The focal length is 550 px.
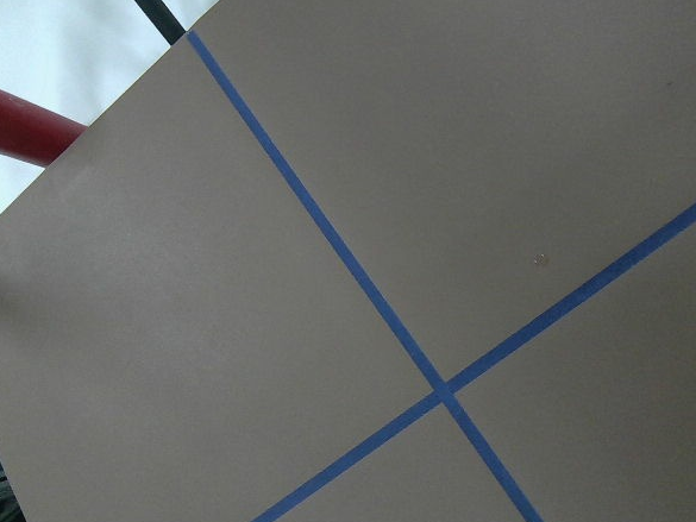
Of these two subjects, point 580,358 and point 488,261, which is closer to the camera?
point 580,358

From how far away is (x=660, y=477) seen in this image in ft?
1.192

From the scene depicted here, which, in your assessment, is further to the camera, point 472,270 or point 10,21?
point 10,21

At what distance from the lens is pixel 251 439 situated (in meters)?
0.460

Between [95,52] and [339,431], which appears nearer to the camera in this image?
[339,431]

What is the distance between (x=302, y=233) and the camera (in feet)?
1.520

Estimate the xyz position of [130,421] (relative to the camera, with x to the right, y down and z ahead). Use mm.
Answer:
(-196, 145, 500)

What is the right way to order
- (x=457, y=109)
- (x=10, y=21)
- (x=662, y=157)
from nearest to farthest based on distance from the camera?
(x=662, y=157) < (x=457, y=109) < (x=10, y=21)

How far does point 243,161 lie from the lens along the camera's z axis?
19.21 inches

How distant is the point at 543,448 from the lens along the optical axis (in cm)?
38.8

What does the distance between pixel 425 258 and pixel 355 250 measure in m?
0.058

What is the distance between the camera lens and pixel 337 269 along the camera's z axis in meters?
0.451

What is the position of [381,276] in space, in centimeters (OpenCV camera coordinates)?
(2.6, 1.2, 43.8)

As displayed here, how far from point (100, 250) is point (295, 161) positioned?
0.213 metres

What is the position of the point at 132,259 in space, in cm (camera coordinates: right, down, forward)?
(-20.0, -0.1, 51.6)

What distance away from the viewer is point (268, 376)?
1.513 ft

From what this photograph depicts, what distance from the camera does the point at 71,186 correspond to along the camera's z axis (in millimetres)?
548

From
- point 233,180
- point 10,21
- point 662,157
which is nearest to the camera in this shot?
point 662,157

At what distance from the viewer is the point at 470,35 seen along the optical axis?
43.3cm

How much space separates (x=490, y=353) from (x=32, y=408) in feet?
1.433

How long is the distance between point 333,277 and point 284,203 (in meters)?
0.078

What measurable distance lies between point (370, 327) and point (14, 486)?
392 mm

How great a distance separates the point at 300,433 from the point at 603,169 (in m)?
0.306
